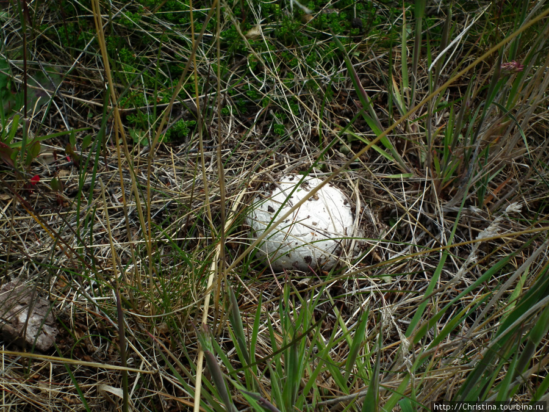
In this image, the depth of the white mushroom seen at column 302, row 225 is roughly 382 millimetres.
The camera depth at the spot at pixel column 43, row 97 is 453 millimetres.
The range from the camera to the spot at pixel column 478, row 219 is 397 millimetres.
Looking through the camera, the spot at pixel column 53, row 340 is about 339 millimetres away.
The spot at pixel column 340, row 15 is at a depth of 488 millimetres.
Measured in 3D, the distance from the white mushroom seen at column 302, row 225 to the spot at pixel column 43, row 97 is 255 millimetres.
